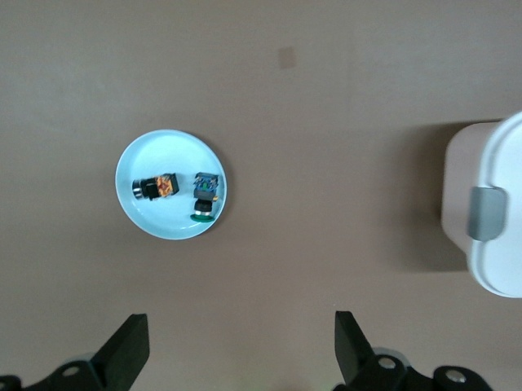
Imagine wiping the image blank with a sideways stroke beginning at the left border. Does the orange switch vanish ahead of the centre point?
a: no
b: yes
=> b
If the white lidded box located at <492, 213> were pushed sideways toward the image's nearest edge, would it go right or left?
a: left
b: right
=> b
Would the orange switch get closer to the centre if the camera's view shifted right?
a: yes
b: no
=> b
